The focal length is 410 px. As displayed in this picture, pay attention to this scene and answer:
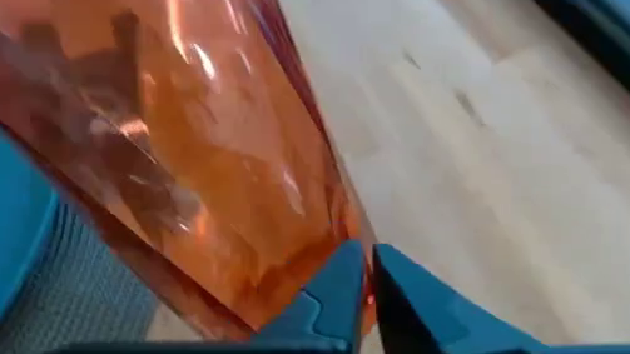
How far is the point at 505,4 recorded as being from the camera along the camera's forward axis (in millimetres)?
278

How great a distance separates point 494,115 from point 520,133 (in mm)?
18

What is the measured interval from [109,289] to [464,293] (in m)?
0.178

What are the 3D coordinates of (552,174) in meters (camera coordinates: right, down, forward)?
(0.132, -0.001, 0.219)

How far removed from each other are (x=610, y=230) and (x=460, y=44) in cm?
14.4

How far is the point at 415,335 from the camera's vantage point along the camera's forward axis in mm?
67

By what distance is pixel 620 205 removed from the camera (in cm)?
20.8

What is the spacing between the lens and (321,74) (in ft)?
0.869

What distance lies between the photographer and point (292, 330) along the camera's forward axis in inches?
2.37

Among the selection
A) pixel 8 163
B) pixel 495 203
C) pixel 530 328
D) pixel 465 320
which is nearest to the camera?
pixel 465 320

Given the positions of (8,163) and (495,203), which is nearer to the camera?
(495,203)

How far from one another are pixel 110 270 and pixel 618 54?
0.314 m

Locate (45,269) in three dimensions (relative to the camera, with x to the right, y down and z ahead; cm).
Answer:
(-13.9, 4.8, 21.3)

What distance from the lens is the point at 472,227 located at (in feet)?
0.689

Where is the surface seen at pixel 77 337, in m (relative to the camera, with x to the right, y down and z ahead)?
(-0.115, 0.078, 0.197)

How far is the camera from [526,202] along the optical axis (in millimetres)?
214

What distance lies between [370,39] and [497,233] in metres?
0.151

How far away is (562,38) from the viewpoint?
261mm

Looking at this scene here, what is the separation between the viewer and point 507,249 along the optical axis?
0.667ft

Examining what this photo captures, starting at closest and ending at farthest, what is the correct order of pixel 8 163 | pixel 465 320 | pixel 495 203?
pixel 465 320 < pixel 495 203 < pixel 8 163

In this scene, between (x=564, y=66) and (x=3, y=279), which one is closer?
(x=3, y=279)

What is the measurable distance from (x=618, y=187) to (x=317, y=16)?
21.5 cm

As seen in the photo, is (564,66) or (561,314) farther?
(564,66)
